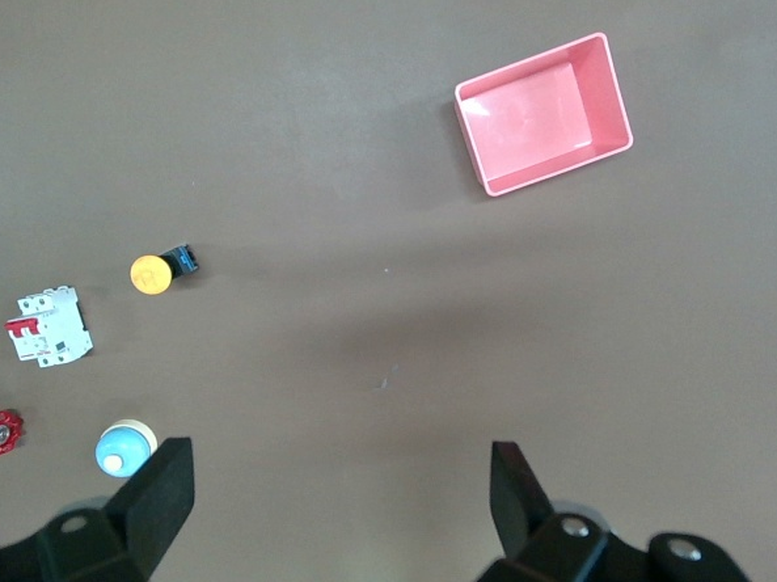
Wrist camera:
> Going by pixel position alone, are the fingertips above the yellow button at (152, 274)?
no
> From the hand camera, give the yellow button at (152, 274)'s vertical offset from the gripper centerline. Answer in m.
up by 0.017 m
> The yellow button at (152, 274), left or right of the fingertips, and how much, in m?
left by 0.207 m
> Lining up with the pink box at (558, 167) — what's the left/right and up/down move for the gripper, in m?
right by 0.194 m and up by 0.122 m
